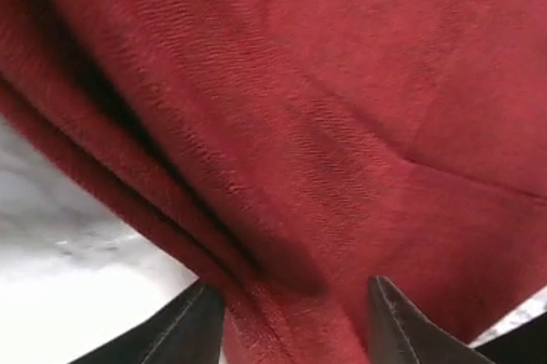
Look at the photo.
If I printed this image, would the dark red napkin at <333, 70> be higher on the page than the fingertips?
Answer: yes
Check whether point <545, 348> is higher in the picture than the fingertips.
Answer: no
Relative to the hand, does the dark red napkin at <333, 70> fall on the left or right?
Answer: right
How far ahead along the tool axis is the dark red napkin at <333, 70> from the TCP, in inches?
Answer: 2.4 inches
